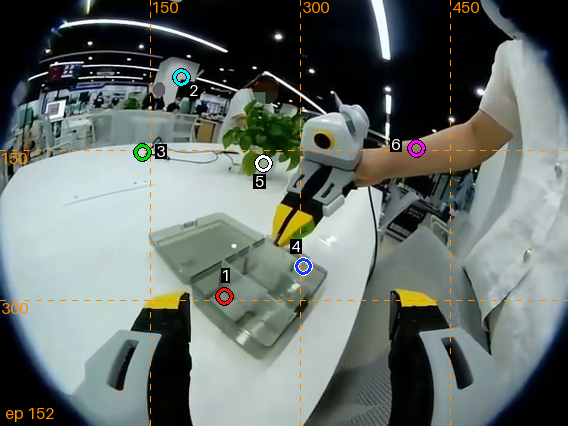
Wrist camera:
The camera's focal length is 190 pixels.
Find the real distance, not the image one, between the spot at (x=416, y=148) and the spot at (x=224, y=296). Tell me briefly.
Approximately 37.9 centimeters.
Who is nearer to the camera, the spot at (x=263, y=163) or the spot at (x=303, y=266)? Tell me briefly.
The spot at (x=303, y=266).
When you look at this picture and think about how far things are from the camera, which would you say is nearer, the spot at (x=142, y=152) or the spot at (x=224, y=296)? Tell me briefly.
The spot at (x=224, y=296), I think.
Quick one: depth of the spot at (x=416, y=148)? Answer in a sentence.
I'd say 25.3 centimeters.
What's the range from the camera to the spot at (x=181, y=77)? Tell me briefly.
About 359.4 centimeters.
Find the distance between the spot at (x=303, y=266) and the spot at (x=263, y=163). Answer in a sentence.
My estimate is 50.9 centimeters.
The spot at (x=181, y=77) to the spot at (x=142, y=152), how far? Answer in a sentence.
I'd say 513.9 centimeters.
